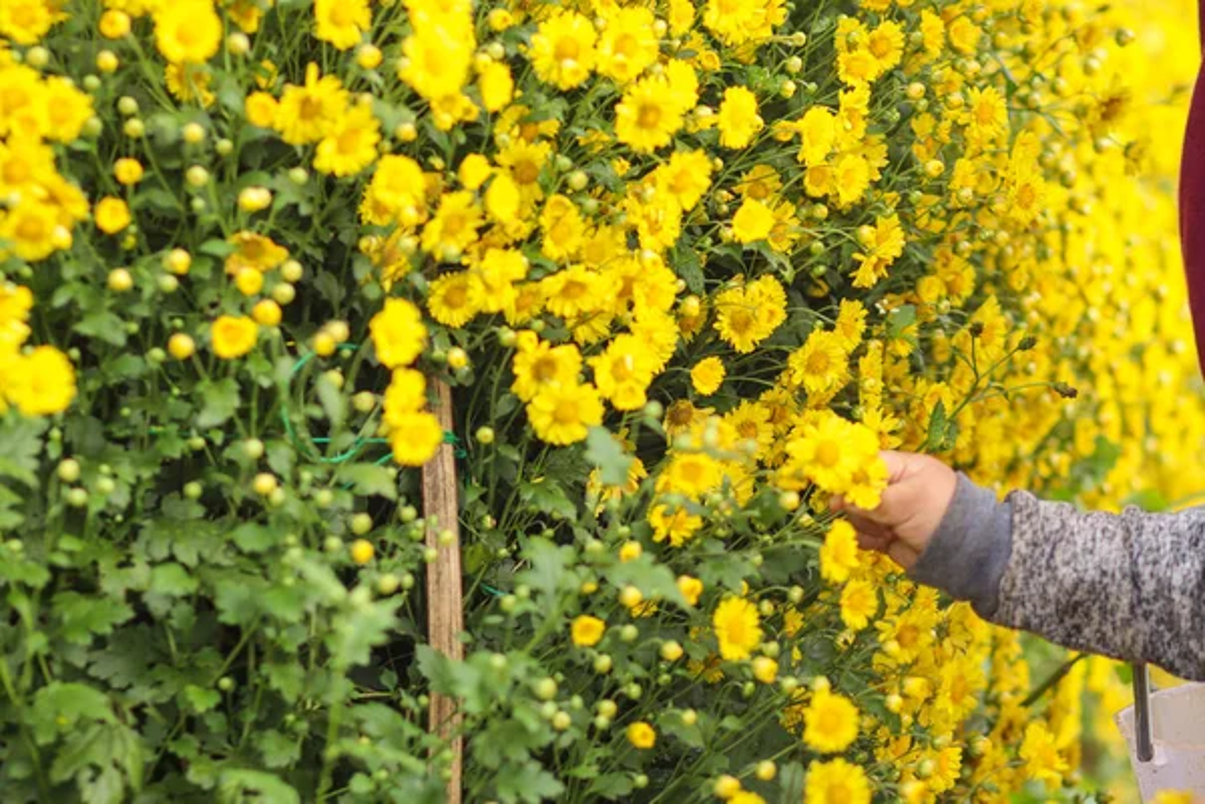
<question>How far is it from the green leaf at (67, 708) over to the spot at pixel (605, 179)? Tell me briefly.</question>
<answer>Roughly 0.53 metres in a straight line.</answer>
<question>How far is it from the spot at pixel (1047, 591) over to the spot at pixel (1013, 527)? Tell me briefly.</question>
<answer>Roughly 0.05 metres in a straight line.</answer>
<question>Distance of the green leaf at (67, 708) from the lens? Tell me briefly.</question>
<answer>Around 1.43 metres.</answer>
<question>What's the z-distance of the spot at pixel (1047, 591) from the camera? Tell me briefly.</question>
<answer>Maybe 1.74 metres.</answer>
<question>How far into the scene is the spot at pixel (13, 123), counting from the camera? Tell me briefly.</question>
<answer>1.45 metres or so.</answer>
